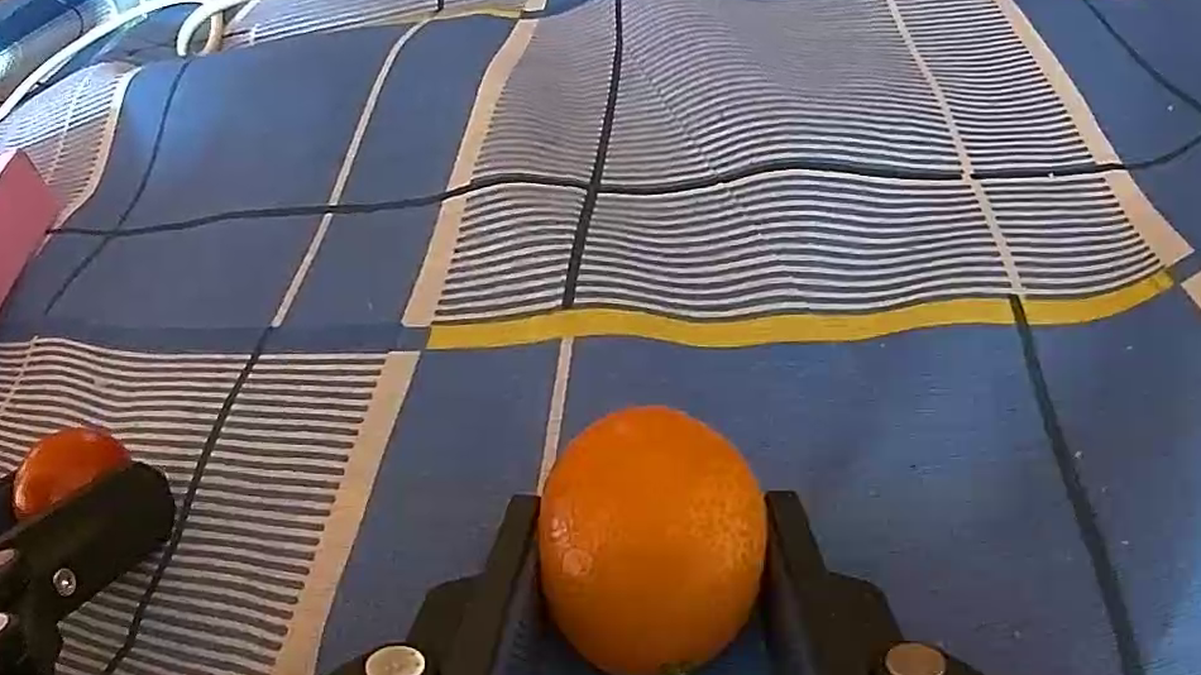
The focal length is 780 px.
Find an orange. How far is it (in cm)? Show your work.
Location: (650, 502)
Edges: (539, 544), (765, 544)
Size in the image = 765 − 539 = 226 px
Actual size ≈ 3.1 cm
Distance = focal length × actual size ÷ size in the image = 780 × 3.1 ÷ 226 = 10.7 cm
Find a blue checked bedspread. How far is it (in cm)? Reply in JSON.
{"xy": [1170, 291], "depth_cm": 13.6}
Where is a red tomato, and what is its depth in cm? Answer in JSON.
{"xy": [73, 456], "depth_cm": 12.4}
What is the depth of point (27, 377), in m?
0.172
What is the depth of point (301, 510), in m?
0.134
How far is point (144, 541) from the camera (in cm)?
12.2
